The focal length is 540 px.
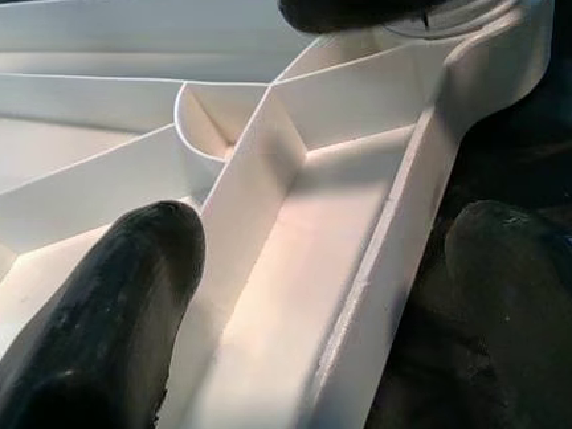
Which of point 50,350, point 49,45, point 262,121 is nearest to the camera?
point 50,350

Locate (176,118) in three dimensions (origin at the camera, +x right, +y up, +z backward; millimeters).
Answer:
(-33, 29, -163)

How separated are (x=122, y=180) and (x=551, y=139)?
12.9cm

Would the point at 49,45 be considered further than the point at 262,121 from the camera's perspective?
Yes

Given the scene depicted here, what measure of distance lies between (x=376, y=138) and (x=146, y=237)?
0.095 meters

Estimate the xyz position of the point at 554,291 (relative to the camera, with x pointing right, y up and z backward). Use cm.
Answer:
(3.5, -1.0, -7.0)

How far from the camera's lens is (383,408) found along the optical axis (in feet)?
0.412

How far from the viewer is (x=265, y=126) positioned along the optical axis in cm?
15.7

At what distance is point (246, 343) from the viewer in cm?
14.0

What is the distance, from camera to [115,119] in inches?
8.39

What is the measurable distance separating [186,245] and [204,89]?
0.302ft

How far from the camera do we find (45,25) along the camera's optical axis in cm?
26.8

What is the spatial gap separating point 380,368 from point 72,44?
22.9cm

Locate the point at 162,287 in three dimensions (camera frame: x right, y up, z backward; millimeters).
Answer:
(-18, -11, -79)

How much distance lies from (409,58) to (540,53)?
3.8 centimetres

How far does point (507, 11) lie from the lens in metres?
0.133

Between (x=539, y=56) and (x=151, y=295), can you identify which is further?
(x=539, y=56)

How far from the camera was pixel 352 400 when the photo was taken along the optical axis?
4.51 inches

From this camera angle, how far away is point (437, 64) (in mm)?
141

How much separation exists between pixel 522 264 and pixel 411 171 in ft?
0.170

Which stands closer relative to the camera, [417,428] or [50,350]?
[50,350]

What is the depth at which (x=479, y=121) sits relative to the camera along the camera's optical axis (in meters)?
0.158

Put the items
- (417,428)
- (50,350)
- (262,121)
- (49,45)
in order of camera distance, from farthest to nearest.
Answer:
(49,45) > (262,121) > (417,428) > (50,350)
